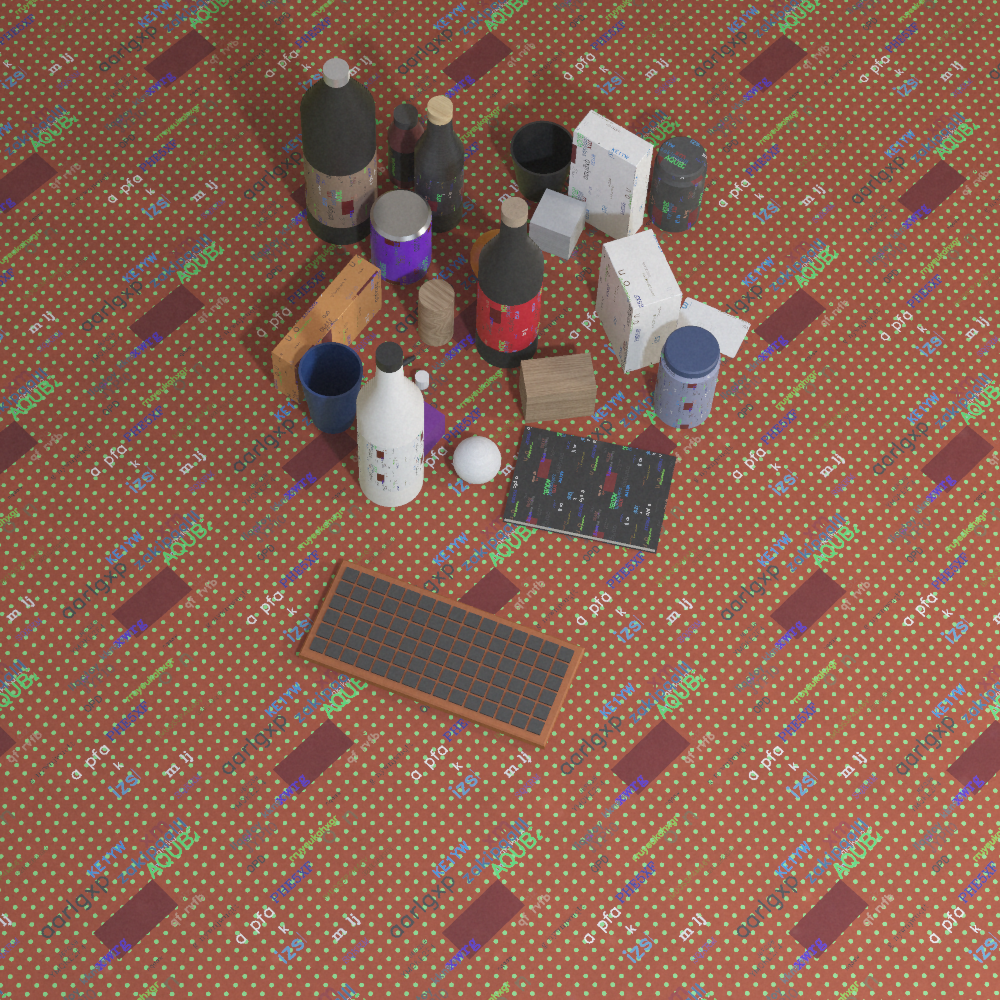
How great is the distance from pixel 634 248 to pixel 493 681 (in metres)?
0.54

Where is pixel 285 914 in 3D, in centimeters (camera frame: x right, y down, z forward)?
(-23.5, 45.5, 301.3)

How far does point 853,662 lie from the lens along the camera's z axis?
3166mm

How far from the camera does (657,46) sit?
3.54 metres

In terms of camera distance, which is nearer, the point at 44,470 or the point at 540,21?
the point at 44,470

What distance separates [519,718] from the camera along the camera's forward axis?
3.10 meters

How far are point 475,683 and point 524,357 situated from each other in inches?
16.89

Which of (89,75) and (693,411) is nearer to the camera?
(693,411)

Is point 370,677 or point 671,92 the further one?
point 671,92

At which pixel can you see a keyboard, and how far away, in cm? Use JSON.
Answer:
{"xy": [442, 653], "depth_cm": 313.8}

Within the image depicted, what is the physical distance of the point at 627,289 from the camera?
3199mm

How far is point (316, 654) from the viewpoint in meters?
3.14

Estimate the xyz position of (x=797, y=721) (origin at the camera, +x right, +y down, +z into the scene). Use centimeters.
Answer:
(33.9, 25.2, 313.1)

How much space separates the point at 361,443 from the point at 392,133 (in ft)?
1.44

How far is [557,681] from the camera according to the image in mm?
3127

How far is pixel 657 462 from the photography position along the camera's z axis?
3261mm

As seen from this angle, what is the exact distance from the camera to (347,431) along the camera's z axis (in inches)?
129.15

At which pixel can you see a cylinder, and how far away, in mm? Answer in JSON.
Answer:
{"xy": [436, 312], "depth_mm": 3261}

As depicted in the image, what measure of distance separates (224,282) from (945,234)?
897 mm
